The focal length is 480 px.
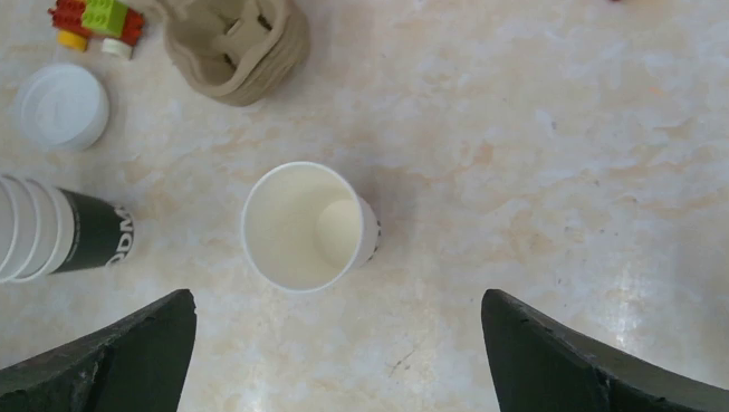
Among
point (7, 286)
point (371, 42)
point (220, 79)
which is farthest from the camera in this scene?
point (7, 286)

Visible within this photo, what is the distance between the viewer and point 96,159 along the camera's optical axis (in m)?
0.512

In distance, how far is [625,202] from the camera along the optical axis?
1.217ft

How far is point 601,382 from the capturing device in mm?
81

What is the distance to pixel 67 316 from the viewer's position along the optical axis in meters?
0.503

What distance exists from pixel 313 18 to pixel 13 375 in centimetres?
43.2

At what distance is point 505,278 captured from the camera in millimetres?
388

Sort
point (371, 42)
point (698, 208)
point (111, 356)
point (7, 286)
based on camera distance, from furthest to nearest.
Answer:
point (7, 286) > point (371, 42) > point (698, 208) > point (111, 356)

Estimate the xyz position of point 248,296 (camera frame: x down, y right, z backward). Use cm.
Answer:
(8.5, -10.9, -44.7)

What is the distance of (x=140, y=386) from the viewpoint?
10.3 cm

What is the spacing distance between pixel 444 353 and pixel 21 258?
1.114 ft

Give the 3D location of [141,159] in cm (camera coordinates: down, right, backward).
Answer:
(-4.8, -23.2, -49.6)

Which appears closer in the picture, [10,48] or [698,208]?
[698,208]

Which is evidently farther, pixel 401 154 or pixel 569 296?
pixel 401 154

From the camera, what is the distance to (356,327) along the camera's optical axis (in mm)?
416

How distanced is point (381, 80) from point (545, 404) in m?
0.367

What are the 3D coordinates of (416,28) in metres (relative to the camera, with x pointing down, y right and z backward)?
(-0.154, 0.045, -0.430)

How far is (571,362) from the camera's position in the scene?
3.56 inches

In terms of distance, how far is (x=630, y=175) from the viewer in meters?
0.372

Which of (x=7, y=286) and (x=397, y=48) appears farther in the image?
(x=7, y=286)

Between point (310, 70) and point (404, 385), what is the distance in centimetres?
29.4

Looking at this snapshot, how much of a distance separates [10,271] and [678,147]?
51.3 centimetres

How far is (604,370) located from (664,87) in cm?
36.1
